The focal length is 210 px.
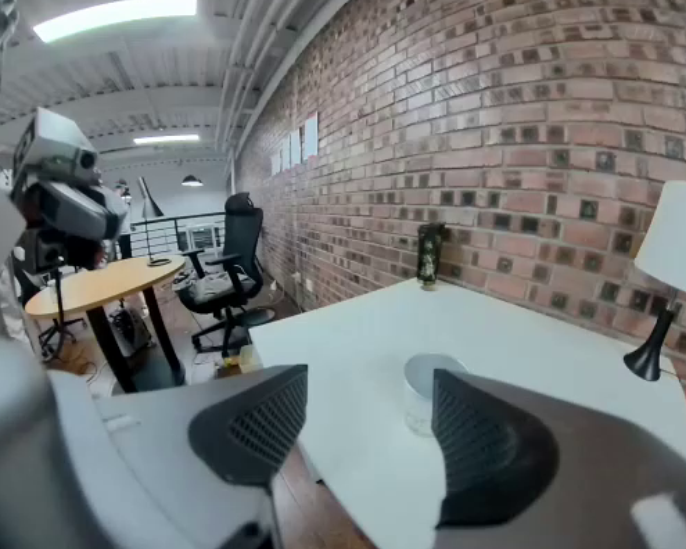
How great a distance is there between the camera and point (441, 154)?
0.588 meters

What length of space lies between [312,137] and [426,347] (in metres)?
1.518

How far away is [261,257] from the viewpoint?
3.603 metres

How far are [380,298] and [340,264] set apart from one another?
73.7 centimetres

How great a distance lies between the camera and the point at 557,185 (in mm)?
326

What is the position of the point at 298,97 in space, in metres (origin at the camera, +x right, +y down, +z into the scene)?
(-0.428, -1.495, 1.463)

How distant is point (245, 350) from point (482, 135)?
1.648 metres

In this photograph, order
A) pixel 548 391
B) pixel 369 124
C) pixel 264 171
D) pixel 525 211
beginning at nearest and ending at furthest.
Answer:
pixel 548 391
pixel 525 211
pixel 369 124
pixel 264 171

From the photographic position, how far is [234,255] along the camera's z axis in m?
1.329

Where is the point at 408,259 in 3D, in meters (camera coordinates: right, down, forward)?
(0.263, -0.059, 0.816)

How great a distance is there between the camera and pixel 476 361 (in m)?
0.318

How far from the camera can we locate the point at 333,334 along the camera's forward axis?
42.6cm

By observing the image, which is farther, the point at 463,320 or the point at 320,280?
the point at 320,280

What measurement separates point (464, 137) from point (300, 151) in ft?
4.554

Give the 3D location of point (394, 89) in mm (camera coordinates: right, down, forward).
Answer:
(189, -775, 675)

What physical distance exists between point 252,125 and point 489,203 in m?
4.245

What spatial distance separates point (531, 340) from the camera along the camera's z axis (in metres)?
0.337

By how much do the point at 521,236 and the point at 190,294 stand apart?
1828 mm

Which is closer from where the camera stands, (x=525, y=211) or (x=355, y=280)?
(x=525, y=211)

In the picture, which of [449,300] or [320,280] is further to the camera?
[320,280]

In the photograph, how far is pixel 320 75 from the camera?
112.4 cm

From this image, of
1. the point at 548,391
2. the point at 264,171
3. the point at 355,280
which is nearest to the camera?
the point at 548,391

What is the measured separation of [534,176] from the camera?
371 mm
